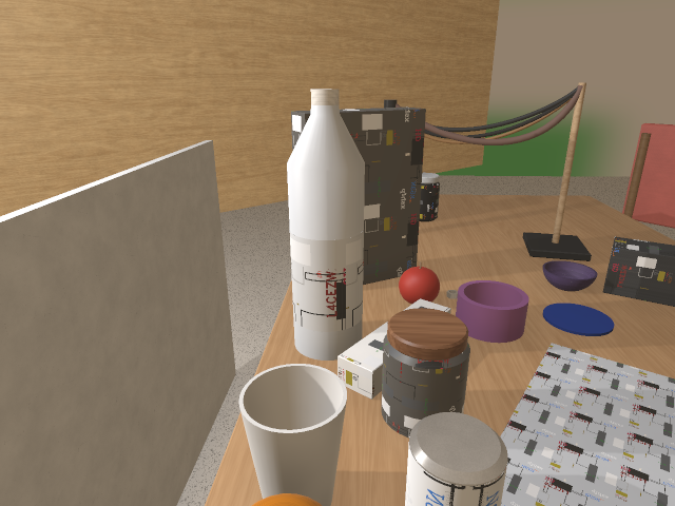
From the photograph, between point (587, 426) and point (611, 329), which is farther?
point (611, 329)

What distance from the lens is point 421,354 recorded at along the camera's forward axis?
1.308ft

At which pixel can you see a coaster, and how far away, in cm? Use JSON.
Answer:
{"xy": [578, 319], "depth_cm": 64.2}

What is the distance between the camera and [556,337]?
1.986 feet

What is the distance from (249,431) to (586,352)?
0.45m

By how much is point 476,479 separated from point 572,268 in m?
0.64

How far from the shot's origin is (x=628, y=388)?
0.51 metres

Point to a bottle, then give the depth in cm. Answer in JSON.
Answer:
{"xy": [326, 232], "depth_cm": 50.1}

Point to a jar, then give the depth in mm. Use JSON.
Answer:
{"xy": [423, 367], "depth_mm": 399}

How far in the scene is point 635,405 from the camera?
18.87 inches

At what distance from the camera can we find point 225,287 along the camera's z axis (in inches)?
59.36

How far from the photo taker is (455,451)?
0.803 ft

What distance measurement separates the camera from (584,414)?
18.35 inches

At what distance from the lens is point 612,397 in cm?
49.1

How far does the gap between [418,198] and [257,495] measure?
51.8 cm

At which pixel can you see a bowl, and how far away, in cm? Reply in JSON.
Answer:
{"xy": [569, 272], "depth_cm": 77.4}

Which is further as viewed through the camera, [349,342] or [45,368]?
[45,368]

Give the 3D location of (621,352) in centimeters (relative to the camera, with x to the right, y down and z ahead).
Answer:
(35.4, 12.4, 57.2)

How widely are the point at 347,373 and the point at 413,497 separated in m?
0.25

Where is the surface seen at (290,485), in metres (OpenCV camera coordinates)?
(-0.034, 0.166, 0.328)

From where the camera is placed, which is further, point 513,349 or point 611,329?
point 611,329
